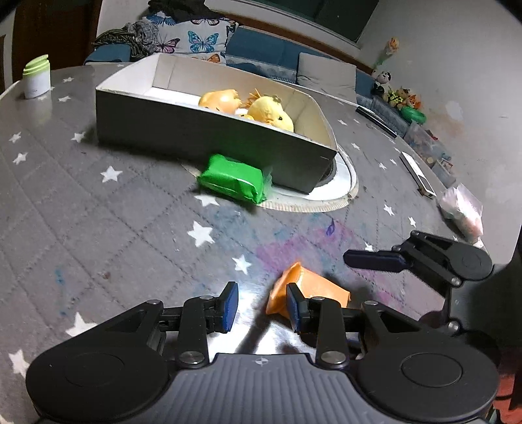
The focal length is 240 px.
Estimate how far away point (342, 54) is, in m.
2.050
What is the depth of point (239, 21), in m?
1.526
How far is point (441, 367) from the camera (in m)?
0.044
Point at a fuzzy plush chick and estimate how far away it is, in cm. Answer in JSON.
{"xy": [265, 109], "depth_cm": 31.2}
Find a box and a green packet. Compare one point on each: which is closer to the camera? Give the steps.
Box: pixel (145, 108), depth ≈ 20.1 cm
Green packet: pixel (241, 181), depth ≈ 23.0 cm
Comparison: 20.1 < 23.0
Answer: box
